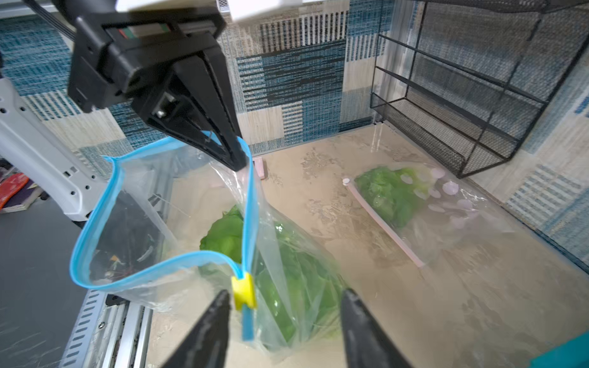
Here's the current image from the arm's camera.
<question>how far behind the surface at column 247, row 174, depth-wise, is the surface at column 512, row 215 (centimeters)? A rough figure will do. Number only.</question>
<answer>31</answer>
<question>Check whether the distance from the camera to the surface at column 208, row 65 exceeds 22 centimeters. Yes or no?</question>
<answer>No.</answer>
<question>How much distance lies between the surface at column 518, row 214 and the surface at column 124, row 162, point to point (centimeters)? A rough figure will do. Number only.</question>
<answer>69</answer>
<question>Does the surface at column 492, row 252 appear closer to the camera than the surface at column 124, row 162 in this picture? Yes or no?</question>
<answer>No.</answer>
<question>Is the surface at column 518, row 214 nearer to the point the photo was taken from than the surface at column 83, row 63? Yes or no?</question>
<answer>No.</answer>
